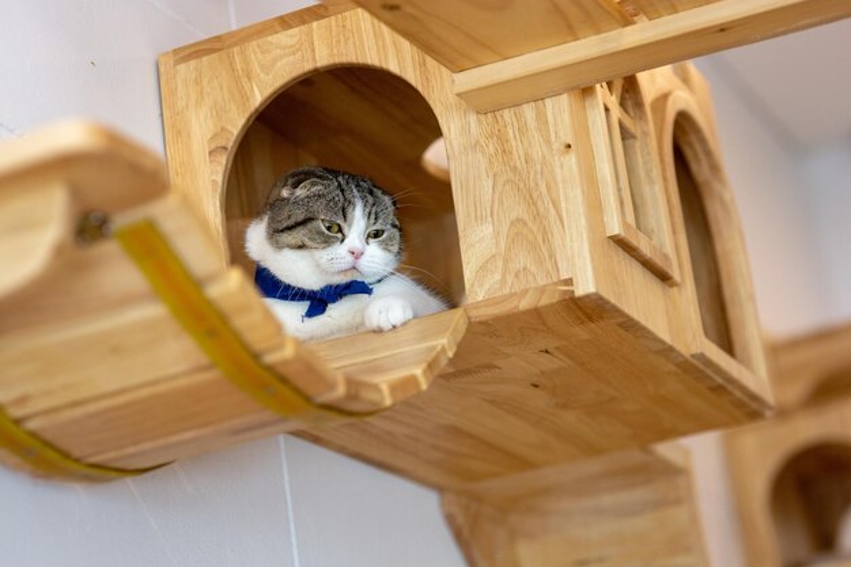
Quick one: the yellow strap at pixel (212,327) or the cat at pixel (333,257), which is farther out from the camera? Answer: the cat
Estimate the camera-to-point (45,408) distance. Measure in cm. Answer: 146 cm
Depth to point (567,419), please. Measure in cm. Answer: 203 cm
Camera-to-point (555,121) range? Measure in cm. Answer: 172 cm
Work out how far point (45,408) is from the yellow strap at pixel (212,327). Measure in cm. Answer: 16 cm
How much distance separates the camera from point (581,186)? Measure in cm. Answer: 169 cm
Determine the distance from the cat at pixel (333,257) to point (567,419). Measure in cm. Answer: 33 cm
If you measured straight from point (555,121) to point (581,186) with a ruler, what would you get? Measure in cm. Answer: 6 cm
